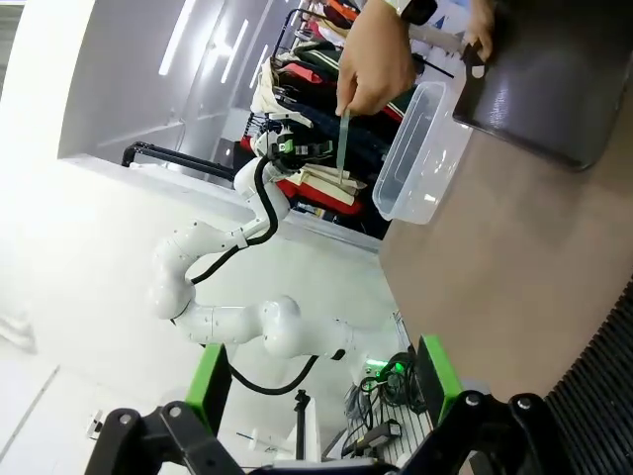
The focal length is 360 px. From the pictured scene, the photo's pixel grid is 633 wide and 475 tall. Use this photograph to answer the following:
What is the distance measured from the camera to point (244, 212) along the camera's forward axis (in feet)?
6.902

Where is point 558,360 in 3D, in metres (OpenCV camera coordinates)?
(0.271, 0.128, 0.323)

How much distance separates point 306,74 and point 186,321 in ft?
4.578

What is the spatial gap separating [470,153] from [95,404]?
3.184m

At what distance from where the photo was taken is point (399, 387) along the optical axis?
873 millimetres

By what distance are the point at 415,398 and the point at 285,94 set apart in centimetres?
164.7

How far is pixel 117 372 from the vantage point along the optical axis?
2482 millimetres

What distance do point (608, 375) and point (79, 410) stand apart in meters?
3.282

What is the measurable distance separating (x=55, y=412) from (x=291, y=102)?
9.612ft

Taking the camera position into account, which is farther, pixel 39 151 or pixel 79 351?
pixel 79 351

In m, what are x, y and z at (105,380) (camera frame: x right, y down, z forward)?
(-1.819, 1.148, 2.544)

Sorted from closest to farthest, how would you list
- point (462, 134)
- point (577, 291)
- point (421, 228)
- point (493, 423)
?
1. point (493, 423)
2. point (577, 291)
3. point (462, 134)
4. point (421, 228)

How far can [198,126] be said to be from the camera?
4699mm

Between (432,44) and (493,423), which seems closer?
(493,423)

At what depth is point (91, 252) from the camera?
6.683 feet

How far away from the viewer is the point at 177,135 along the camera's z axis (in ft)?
13.109

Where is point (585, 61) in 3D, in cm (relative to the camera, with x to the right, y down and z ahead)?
(38.0, -26.2, 35.3)

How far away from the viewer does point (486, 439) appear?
0.091m

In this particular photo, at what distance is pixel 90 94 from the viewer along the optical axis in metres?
1.867

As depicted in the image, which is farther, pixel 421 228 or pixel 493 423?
pixel 421 228

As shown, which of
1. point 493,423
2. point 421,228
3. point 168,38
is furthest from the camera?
point 168,38

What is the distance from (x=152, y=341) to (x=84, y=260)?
75.0 centimetres

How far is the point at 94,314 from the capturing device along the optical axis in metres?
2.234
